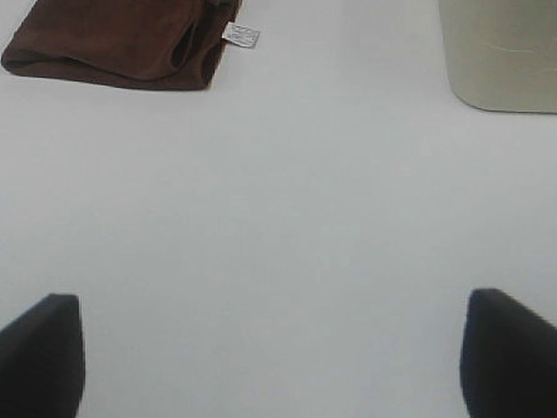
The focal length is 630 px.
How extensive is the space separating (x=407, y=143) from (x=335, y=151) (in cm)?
5.3

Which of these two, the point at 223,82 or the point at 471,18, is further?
the point at 223,82

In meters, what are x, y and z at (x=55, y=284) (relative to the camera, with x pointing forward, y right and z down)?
(0.399, -0.140, 0.047)

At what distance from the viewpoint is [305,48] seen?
20.76 inches

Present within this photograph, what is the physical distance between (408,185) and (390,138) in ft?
0.15

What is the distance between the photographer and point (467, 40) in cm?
44.0

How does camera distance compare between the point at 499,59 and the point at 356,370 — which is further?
the point at 499,59

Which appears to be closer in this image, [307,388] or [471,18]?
[307,388]

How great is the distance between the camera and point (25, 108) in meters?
0.49

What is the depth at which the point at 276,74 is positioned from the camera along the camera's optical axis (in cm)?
51.0

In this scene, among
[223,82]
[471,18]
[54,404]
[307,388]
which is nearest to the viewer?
[54,404]

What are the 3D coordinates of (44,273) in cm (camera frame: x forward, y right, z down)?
(40.3, -14.9, 4.1)

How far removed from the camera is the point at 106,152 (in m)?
0.46

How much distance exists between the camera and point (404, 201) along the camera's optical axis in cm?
43.0

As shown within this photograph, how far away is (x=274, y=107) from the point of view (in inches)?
19.20

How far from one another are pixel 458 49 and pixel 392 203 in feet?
0.42

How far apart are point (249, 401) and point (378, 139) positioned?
0.698 ft

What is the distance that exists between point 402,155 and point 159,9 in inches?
10.11

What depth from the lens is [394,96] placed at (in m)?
0.49

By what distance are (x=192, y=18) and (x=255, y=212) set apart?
210 millimetres

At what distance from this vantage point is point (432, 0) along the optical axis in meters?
0.56

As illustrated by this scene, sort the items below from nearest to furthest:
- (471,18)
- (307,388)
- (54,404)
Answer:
(54,404) → (307,388) → (471,18)

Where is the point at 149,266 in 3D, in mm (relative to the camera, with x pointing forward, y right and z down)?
(404, -82, 37)
